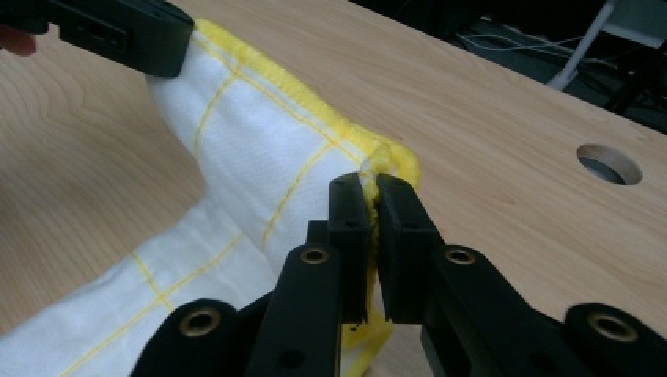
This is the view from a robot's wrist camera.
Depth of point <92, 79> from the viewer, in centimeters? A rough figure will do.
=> 31 centimeters
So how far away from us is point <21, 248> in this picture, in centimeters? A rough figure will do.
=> 20 centimeters
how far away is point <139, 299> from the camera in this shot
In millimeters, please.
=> 178 millimeters
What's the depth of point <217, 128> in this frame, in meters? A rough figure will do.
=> 0.13 meters
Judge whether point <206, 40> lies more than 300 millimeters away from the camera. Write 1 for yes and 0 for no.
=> 0
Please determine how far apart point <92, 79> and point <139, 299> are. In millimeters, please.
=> 241 millimeters
